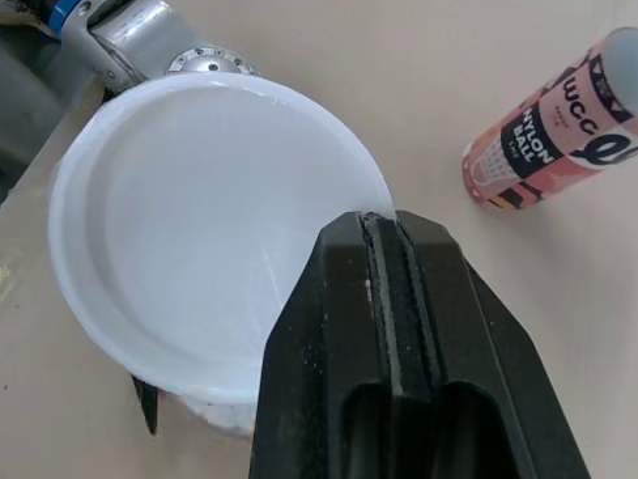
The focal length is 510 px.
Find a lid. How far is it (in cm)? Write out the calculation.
Position in the image: (201, 228)
Opposite edges: (114, 359), (291, 90)
Size in the image = sqrt((291 - 114)**2 + (359 - 90)**2) = 322 px
True size ~ 6.5 cm
Depth = focal length * true size / size in the image = 510 * 6.5 / 322 = 10.3 cm
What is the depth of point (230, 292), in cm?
11.1
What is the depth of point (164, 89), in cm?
10.6
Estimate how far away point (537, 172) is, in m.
0.332
